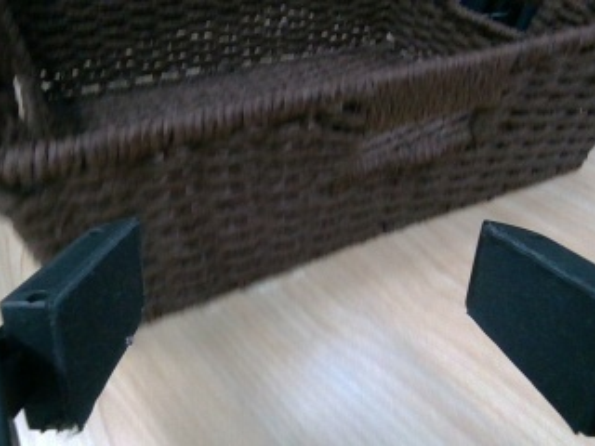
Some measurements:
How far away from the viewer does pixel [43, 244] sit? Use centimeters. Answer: Around 14.6 centimeters.
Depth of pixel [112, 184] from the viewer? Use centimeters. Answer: Around 14.4 centimeters.
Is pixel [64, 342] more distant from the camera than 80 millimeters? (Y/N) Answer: N.
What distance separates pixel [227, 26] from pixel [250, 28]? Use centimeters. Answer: Around 2.2 centimeters.
